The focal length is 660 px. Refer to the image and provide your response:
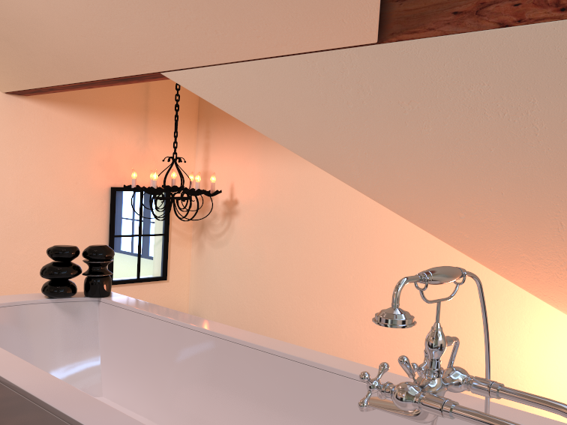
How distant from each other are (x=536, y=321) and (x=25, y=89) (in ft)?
9.17

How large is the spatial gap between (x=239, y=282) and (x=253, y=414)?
2.39 metres

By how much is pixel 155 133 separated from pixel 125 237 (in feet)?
2.35

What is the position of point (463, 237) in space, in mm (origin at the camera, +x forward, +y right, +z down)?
(2205, 602, 83)

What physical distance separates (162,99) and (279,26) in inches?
101

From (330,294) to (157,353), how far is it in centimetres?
163

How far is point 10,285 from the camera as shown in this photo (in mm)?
3850

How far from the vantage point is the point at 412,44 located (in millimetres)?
1840

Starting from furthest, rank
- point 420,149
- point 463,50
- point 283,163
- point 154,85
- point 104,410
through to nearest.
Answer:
point 154,85, point 283,163, point 420,149, point 463,50, point 104,410

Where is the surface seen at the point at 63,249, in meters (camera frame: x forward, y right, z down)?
(2.53, -0.83, 0.14)

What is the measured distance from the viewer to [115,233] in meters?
4.30

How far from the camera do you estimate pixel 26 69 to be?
326 centimetres

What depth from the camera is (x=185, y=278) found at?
4.73 m

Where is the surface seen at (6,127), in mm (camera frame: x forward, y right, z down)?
(3767, -1552, -478)

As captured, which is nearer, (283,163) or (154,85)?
(283,163)

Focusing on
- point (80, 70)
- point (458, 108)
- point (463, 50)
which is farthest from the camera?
point (80, 70)

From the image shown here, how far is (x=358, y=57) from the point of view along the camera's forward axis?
1.99 m

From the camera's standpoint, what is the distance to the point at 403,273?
11.3 ft

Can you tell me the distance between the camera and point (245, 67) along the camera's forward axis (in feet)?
7.65

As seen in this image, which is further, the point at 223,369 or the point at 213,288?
the point at 213,288

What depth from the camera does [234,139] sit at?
4.41m

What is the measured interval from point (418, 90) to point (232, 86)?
2.56ft
